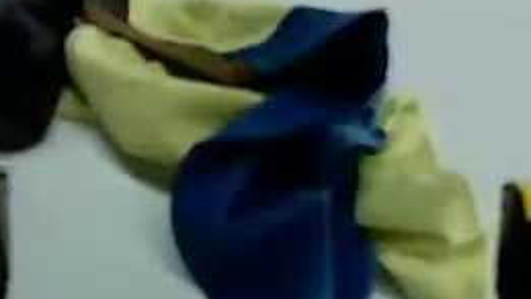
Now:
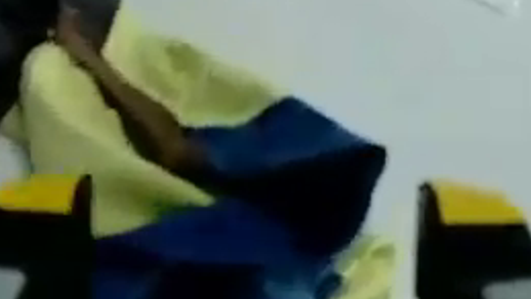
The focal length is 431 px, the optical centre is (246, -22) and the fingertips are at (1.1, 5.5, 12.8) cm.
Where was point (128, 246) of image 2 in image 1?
[221, 146]
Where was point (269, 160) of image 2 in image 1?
[301, 49]
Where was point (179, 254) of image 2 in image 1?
[264, 135]
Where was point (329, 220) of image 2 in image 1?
[365, 73]
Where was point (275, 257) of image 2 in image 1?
[330, 112]
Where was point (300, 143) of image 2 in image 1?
[318, 30]
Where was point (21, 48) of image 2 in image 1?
[58, 37]
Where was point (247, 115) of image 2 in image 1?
[270, 30]
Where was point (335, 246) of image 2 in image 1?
[371, 91]
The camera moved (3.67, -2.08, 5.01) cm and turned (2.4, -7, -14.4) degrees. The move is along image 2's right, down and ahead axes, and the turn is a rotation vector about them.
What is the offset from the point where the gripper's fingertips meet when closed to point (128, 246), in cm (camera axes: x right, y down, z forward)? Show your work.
Match in image 1: (221, 146)
Lens distortion: too large to triangulate
Estimated depth ≈ 14.3 cm
Right of the camera ≈ -4.7 cm
Down from the camera ≈ 10.7 cm
From the fingertips = (right, down, depth) - fingertips = (-4.7, 10.7, 14.3) - (1.1, 5.5, 12.8) = (-5.8, 5.2, 1.5) cm
Between the fingers? no
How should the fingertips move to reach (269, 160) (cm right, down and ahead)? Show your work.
Match in image 1: (301, 49)
Lens distortion: too large to triangulate
Estimated depth ≈ 18.2 cm
Right of the camera ≈ 1.0 cm
Down from the camera ≈ 8.2 cm
From the fingertips = (right, down, depth) - fingertips = (1.0, 8.2, 18.2) - (1.1, 5.5, 12.8) = (-0.1, 2.7, 5.4) cm
Between the fingers? no
